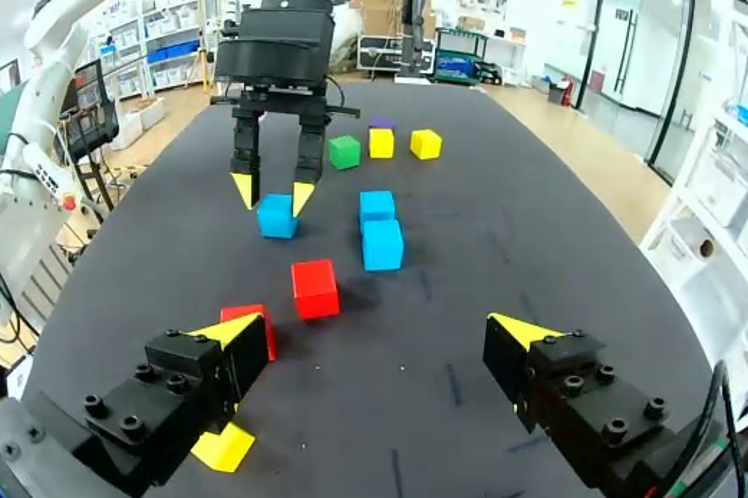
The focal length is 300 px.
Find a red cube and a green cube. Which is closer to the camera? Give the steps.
Red cube: at (312, 279), depth ≈ 20.2 cm
Green cube: at (343, 147), depth ≈ 36.2 cm
Depths: 20.2 < 36.2
Closer to the camera: red cube
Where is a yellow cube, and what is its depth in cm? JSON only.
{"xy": [424, 142], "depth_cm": 39.6}
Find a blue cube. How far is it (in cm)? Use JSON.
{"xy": [277, 221], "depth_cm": 25.9}
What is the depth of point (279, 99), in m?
0.225
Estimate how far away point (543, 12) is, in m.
3.543
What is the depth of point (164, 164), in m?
0.371
